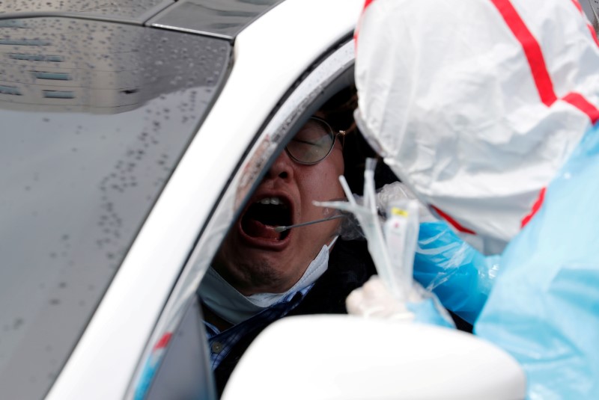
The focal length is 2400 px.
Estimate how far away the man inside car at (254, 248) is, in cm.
229.8
